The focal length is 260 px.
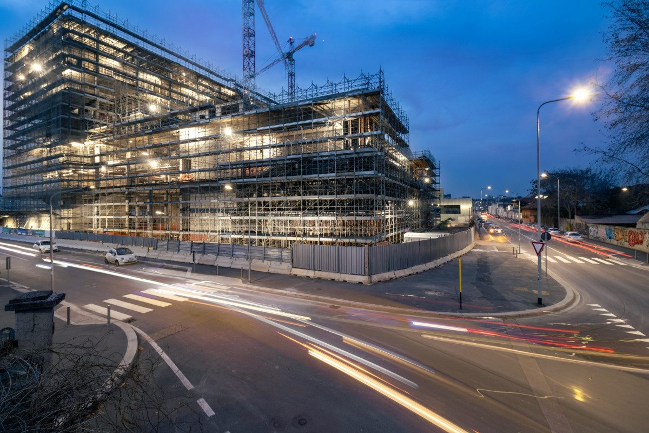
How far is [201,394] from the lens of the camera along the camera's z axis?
19.9 feet

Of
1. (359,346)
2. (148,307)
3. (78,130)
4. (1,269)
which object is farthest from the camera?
(78,130)

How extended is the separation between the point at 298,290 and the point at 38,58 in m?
66.2

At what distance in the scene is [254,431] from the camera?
196 inches

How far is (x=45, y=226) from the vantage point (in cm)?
4719

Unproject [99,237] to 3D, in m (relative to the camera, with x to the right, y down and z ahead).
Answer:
(-26.65, 2.53, 30.97)

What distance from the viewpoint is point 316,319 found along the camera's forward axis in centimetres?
1069

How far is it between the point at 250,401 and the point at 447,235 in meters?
21.7

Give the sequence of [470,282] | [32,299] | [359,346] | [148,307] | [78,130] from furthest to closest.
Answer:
[78,130], [470,282], [148,307], [359,346], [32,299]

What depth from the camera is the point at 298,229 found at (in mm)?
24562

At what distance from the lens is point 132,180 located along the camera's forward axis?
130 ft

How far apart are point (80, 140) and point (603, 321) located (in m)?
62.7

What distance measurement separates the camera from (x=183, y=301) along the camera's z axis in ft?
43.3

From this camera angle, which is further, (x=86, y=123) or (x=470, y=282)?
(x=86, y=123)

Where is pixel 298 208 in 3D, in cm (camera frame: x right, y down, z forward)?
(-258, -77, 2575)

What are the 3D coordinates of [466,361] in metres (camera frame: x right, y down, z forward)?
(4.00, 4.09, 7.38)

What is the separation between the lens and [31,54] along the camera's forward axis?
47.4 meters

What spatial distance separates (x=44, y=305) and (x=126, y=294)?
10615mm

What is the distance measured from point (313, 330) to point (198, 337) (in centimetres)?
399

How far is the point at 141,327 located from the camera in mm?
10125

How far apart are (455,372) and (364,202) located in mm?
17079

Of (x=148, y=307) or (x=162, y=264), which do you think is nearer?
(x=148, y=307)

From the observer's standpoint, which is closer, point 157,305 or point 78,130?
point 157,305
